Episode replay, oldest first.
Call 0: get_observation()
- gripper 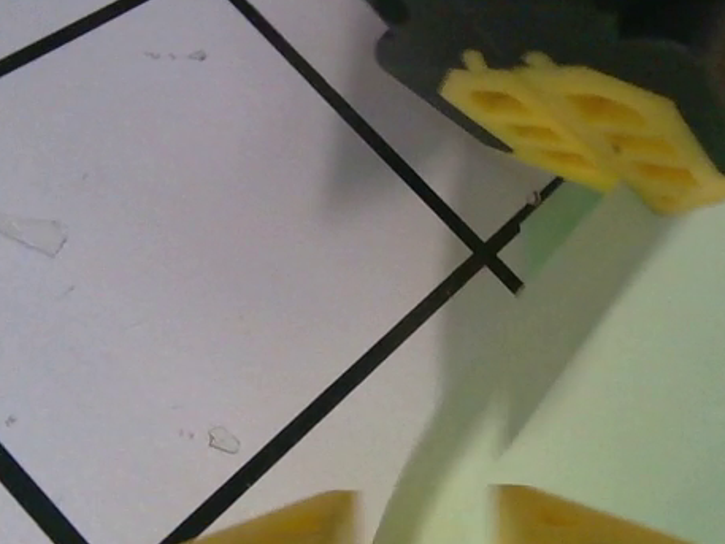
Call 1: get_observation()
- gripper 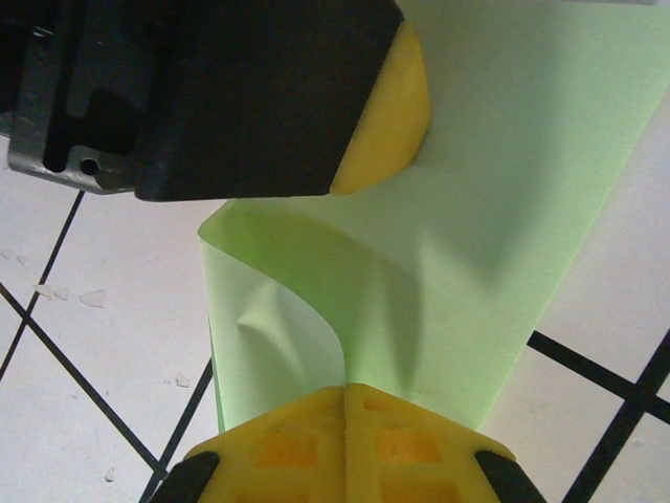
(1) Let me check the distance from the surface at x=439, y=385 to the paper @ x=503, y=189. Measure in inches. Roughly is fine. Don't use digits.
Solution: Two inches.
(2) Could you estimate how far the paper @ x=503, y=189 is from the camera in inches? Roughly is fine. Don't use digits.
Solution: Four inches.
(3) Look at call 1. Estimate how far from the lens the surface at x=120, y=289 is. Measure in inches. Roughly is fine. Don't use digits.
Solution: Six inches.
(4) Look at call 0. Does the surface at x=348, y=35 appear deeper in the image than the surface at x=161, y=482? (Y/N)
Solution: Y.
